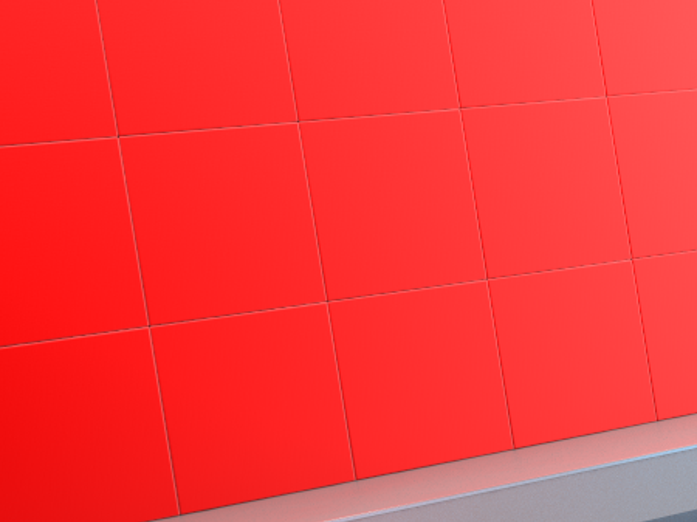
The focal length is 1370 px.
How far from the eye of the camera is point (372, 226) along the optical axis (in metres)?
3.87

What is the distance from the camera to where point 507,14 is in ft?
13.5

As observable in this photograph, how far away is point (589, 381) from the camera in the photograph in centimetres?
406

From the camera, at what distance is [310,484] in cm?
370

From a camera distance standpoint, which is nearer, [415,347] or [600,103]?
[415,347]

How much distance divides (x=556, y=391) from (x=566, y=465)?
30.7 inches

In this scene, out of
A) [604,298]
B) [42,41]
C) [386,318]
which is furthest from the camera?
[604,298]

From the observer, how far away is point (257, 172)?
148 inches

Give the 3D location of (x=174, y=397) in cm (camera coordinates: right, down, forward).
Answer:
(-46, 36, 360)

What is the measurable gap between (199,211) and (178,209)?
54 millimetres

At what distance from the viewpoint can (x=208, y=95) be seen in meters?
3.74

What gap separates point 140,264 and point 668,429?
1.51 m

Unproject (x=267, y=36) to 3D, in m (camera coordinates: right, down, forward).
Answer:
(-0.22, -0.61, 3.82)

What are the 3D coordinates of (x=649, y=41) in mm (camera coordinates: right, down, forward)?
(932, -677, 4282)

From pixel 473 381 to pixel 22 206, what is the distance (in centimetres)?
133

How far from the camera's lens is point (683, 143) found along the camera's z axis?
4.28 metres

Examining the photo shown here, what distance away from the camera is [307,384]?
12.3ft

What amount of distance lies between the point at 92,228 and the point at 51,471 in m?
0.63

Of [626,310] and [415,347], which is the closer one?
[415,347]

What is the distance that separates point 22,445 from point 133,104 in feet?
3.05

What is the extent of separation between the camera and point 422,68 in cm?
398

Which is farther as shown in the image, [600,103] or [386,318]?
[600,103]

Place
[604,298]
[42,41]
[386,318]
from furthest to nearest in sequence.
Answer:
1. [604,298]
2. [386,318]
3. [42,41]
